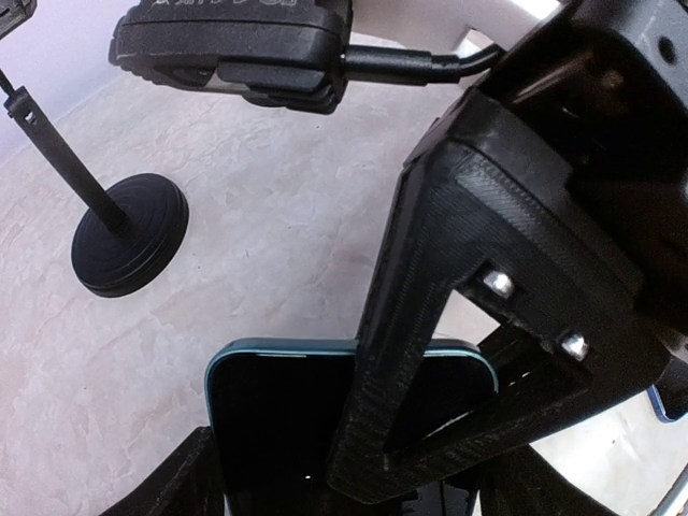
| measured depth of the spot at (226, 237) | 26.4 centimeters. |
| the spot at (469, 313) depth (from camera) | 21.5 centimeters. |
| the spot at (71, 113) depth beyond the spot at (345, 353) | 32.8 centimeters. |
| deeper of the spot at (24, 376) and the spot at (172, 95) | The spot at (172, 95). |
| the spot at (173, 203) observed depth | 27.1 centimeters. |
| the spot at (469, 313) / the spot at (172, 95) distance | 38.7 centimeters. |
